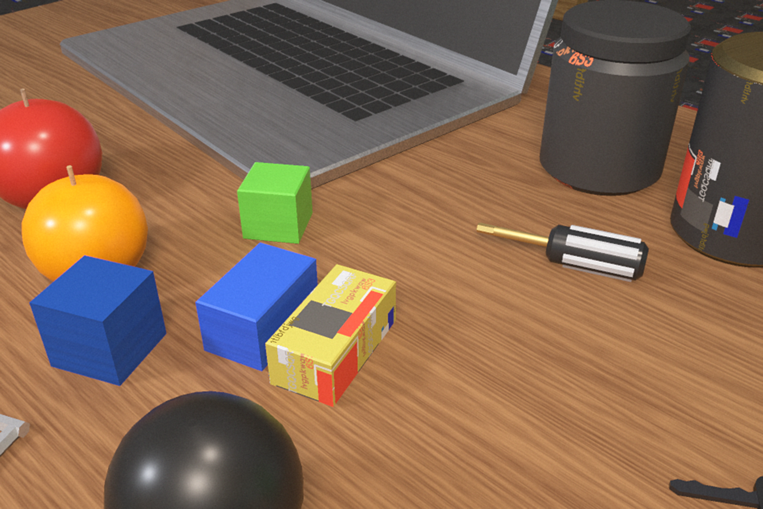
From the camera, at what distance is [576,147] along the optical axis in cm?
47.3

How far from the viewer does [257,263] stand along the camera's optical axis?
376 mm

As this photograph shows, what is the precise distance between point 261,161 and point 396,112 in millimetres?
116

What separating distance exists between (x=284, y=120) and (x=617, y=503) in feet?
1.171

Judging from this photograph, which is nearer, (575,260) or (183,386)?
(183,386)

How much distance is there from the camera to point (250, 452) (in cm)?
24.4

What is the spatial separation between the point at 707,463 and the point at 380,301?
0.511 ft

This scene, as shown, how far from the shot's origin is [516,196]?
489mm

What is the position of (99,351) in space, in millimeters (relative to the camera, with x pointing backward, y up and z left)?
(-342, -43, 125)

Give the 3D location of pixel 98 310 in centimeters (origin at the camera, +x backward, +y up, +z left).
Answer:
(-33.6, -2.4, 12.4)

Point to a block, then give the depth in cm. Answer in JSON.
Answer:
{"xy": [275, 202], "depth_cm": 43.0}

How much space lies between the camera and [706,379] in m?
0.355

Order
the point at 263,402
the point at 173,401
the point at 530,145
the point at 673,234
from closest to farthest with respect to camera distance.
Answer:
the point at 173,401
the point at 263,402
the point at 673,234
the point at 530,145

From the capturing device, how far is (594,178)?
0.477 m

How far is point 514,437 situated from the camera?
0.326 m

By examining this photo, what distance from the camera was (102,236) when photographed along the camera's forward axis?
38.0cm

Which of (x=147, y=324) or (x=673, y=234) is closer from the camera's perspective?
(x=147, y=324)

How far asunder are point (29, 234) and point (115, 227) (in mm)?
42

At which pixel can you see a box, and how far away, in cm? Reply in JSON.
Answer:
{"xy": [331, 334], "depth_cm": 34.1}
